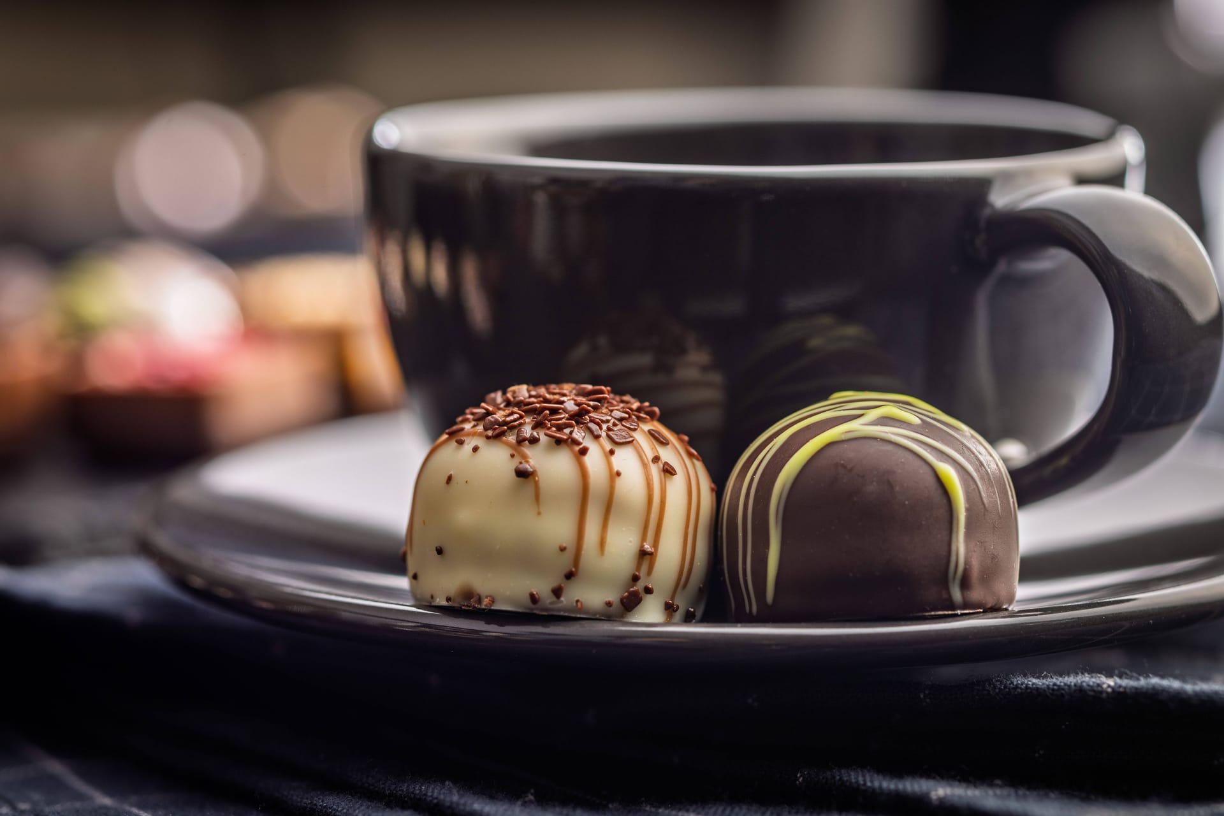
Of the cup rim near (739, 105) and the dark chocolate praline near (868, 516), the more distant from the viewpoint is the cup rim.
The distance from the camera to the white chocolate praline near (563, 526) comes out to 17.3 cm.
The distance from the camera to the spot at (975, 398) comes out to 20.0 cm.
The spot at (944, 248) sits 19.0 cm from the camera.
The segment joining the spot at (944, 248) and the spot at (683, 261) has a length of 2.5 cm.
The distance from the camera to the spot at (683, 261) comes out to 19.2 cm.
